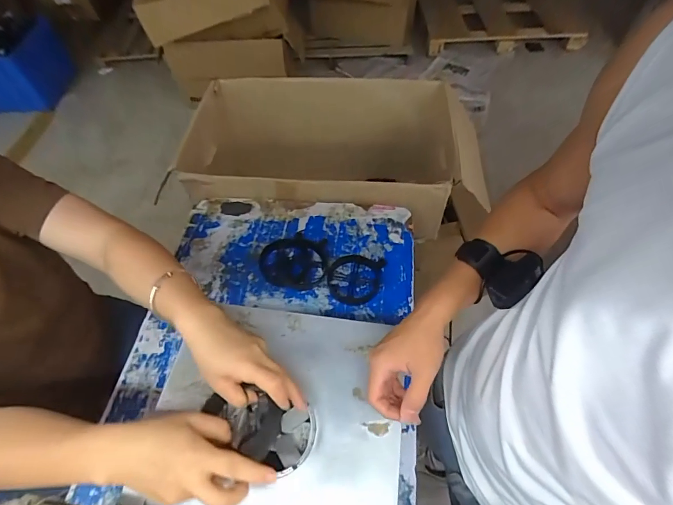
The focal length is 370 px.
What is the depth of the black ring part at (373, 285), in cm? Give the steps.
Endpoints: (326, 280), (381, 280)
Actual size ≈ 10.6 cm
Size in the image = 381 - 326 = 55 px
Depth = focal length * actual size / size in the image = 370 * 10.6 / 55 = 71.3 cm
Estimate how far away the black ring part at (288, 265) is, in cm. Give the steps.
Endpoints: (258, 263), (328, 263)
Actual size ≈ 13.9 cm
Size in the image = 328 - 258 = 70 px
Depth = focal length * actual size / size in the image = 370 * 13.9 / 70 = 73.5 cm
